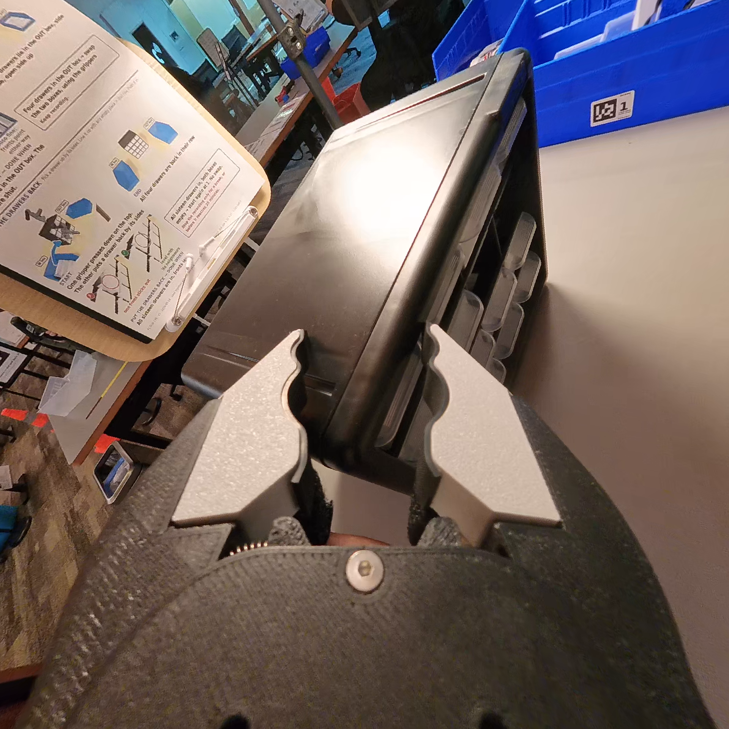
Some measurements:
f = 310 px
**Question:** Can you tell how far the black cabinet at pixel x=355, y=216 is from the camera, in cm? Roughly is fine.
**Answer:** 19 cm

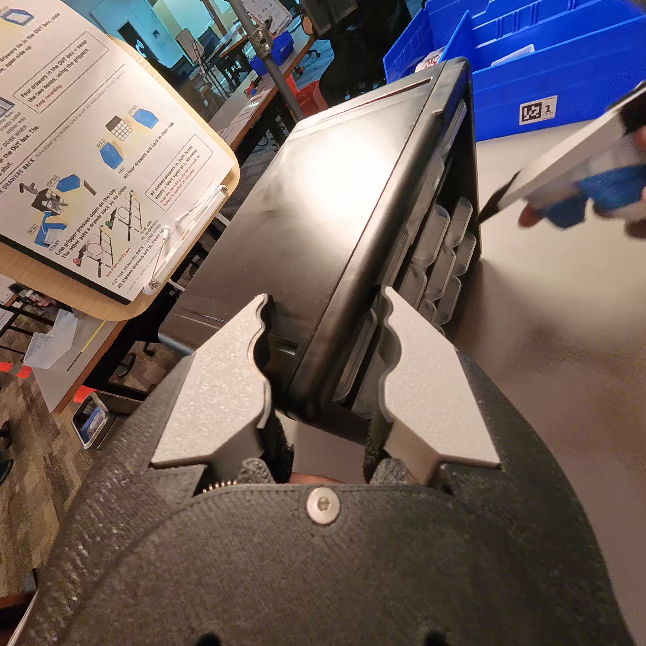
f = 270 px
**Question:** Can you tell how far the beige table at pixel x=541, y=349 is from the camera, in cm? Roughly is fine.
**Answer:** 27 cm

